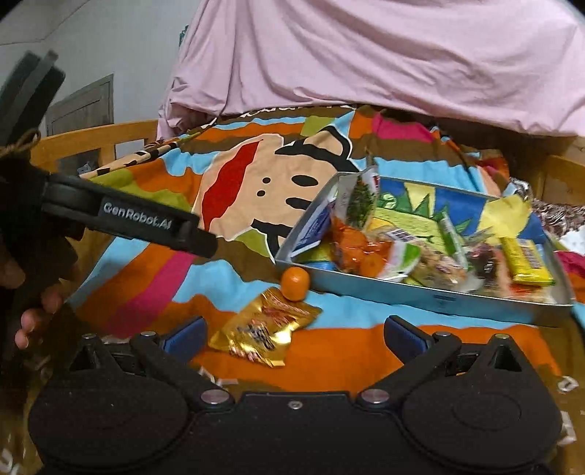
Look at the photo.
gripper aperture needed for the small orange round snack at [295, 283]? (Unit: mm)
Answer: 29 millimetres
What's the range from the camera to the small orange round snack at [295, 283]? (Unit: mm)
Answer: 265 millimetres
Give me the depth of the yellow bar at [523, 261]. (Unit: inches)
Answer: 9.2 inches
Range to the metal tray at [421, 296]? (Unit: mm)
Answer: 243 millimetres
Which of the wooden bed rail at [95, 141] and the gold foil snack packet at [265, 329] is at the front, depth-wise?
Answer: the gold foil snack packet
